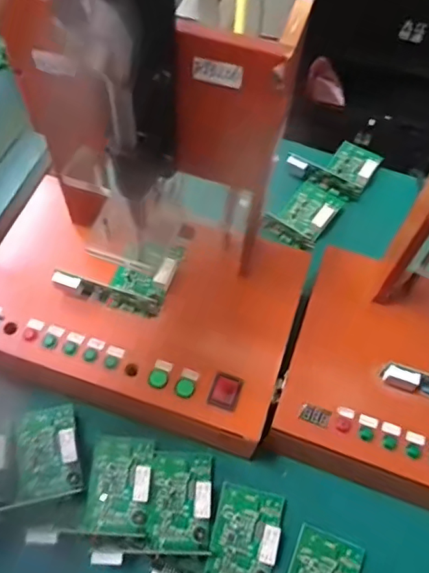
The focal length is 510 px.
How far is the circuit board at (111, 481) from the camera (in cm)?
46.5
